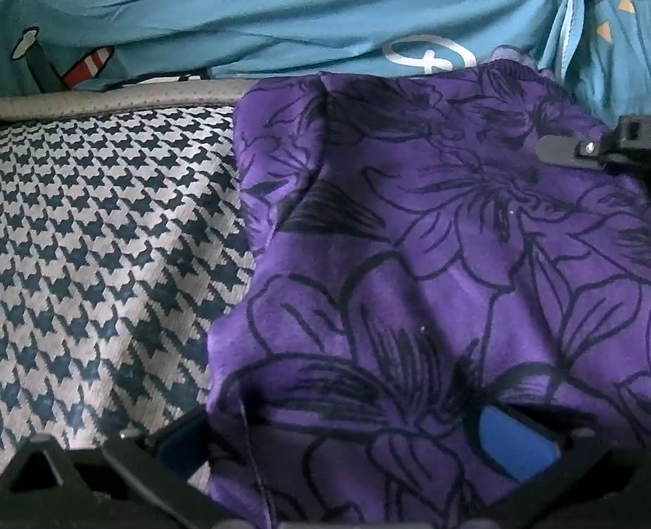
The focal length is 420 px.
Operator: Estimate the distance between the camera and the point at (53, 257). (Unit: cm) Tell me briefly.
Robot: Close to 20.3 cm.
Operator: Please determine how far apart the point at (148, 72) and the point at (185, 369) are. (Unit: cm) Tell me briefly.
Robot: My estimate is 30.6 cm.
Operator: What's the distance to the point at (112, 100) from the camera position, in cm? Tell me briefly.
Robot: The camera is 31.5 cm from the point at (112, 100).
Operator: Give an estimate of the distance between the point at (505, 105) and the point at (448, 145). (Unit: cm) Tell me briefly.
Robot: 7.7 cm
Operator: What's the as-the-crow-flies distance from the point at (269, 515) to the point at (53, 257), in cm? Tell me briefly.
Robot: They're about 18.8 cm apart.
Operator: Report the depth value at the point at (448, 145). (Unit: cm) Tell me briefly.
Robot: 20.3 cm, roughly.
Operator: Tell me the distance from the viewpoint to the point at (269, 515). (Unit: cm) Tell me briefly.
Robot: Around 11.0 cm.
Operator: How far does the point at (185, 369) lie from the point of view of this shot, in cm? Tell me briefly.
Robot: The point at (185, 369) sits about 16.1 cm away.
